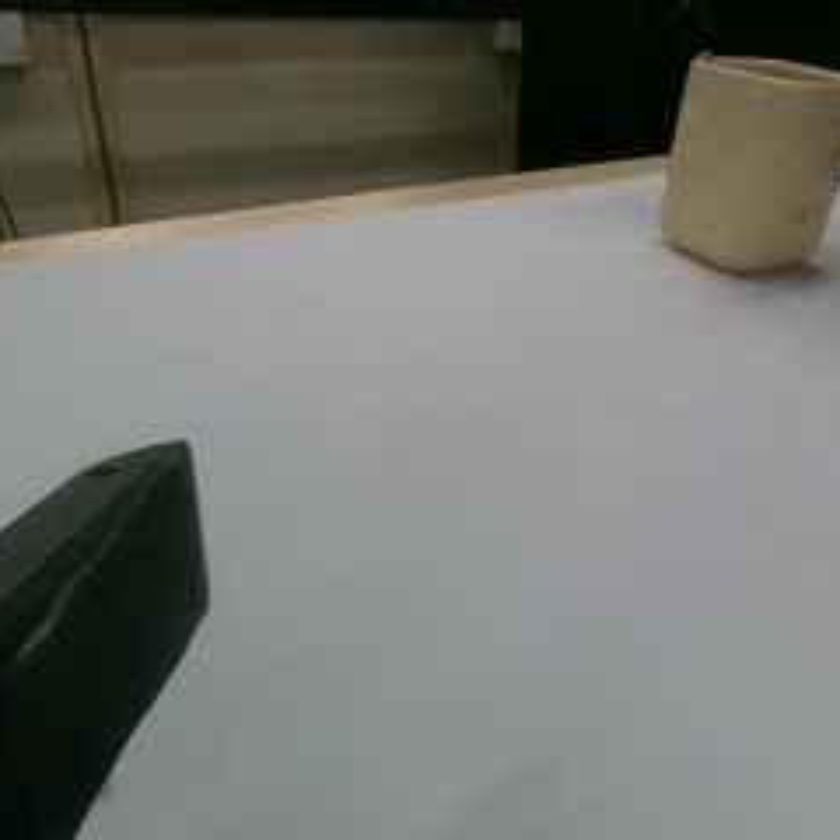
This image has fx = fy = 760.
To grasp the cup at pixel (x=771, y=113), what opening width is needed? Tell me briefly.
It measures about 0.099 m.
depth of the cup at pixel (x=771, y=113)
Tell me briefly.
0.400 m or so.
